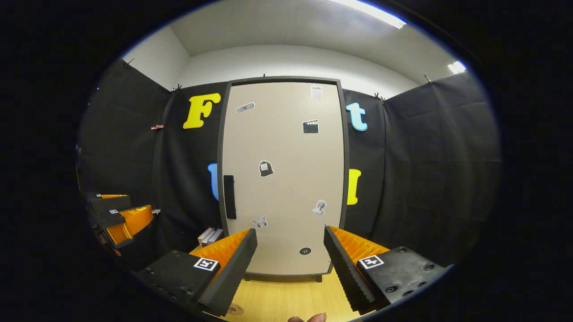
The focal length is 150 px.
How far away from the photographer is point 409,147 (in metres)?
0.676

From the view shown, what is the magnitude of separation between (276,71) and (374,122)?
0.982m

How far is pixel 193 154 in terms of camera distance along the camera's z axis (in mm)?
790

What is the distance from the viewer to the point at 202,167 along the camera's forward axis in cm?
80.2

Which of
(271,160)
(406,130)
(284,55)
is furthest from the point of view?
(284,55)

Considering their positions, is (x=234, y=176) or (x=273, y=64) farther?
(x=273, y=64)

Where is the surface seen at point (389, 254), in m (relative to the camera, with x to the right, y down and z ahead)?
(0.069, 0.069, 0.059)

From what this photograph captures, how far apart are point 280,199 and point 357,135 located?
82.0cm

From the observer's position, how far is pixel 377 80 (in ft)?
3.151

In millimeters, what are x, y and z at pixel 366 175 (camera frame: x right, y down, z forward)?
(571, 91, 915)

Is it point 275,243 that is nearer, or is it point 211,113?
point 275,243

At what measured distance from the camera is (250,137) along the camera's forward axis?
0.368 meters

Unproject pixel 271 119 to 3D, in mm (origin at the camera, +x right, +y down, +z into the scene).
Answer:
(-44, -138, 368)

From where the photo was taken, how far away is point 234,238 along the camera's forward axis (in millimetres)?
118

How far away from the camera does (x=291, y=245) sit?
0.372 m

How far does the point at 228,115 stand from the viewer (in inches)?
14.57

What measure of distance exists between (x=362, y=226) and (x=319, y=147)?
963 millimetres

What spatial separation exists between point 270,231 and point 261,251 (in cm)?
10.5

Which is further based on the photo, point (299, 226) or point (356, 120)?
point (356, 120)

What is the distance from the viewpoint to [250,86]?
37.1 centimetres

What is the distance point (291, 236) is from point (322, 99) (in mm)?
463

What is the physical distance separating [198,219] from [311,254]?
2.658ft

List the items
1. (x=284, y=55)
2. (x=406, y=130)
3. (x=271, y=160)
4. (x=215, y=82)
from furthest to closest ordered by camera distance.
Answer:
(x=284, y=55) > (x=215, y=82) > (x=406, y=130) > (x=271, y=160)
